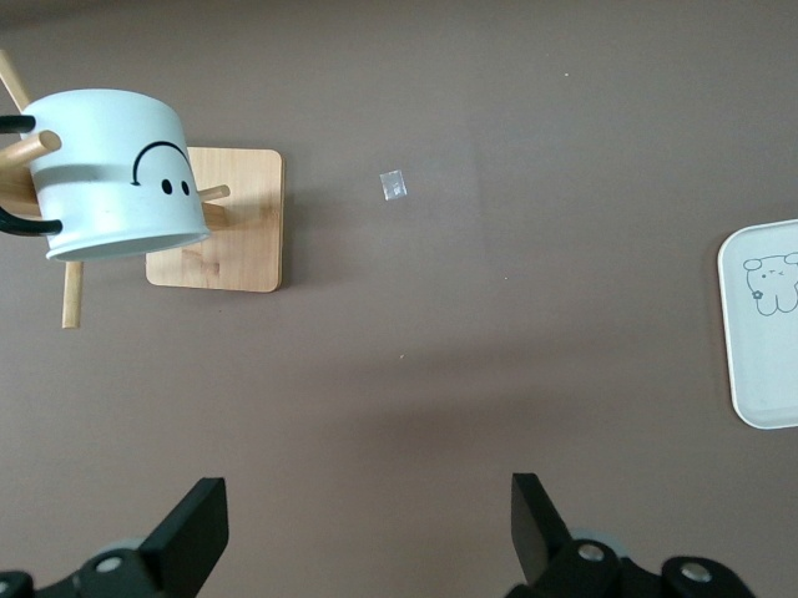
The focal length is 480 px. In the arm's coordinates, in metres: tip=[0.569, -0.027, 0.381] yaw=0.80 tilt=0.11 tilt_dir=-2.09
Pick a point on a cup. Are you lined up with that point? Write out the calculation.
Cup: pixel (117, 196)
Where the gripper would land: (431, 319)
Offset right in the image ≈ -0.162 m
Offset up in the image ≈ 0.113 m
Image right, in the arm's axes = (cos(yaw), sin(yaw)) = (cos(0.80), sin(0.80)) = (0.697, 0.717)
Image up, in the arm's axes = (-sin(yaw), cos(yaw)) = (-0.717, 0.697)
Move = offset right × image right + offset up × image up = -0.162 × (0.697, 0.717) + 0.113 × (-0.717, 0.697) = (-0.194, -0.037) m
New position = tip + move = (0.569, -0.027) + (-0.194, -0.037) = (0.375, -0.064) m
Distance to move = √((-0.194)² + (-0.037)²) = 0.197 m
Lined up (within 0.02 m)? 0.197 ≥ 0.02, so no
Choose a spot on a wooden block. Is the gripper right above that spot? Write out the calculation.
Wooden block: pixel (240, 258)
Where the gripper would land: (431, 319)
Offset right in the image ≈ -0.219 m
Offset up in the image ≈ 0.073 m
Image right, in the arm's axes = (cos(yaw), sin(yaw)) = (cos(0.80), sin(0.80)) = (0.697, 0.717)
Image up, in the arm's axes = (-sin(yaw), cos(yaw)) = (-0.717, 0.697)
Move = offset right × image right + offset up × image up = -0.219 × (0.697, 0.717) + 0.073 × (-0.717, 0.697) = (-0.205, -0.106) m
New position = tip + move = (0.569, -0.027) + (-0.205, -0.106) = (0.364, -0.133) m
Distance to move = √((-0.205)² + (-0.106)²) = 0.231 m
Lined up (within 0.02 m)? 0.231 ≥ 0.02, so no
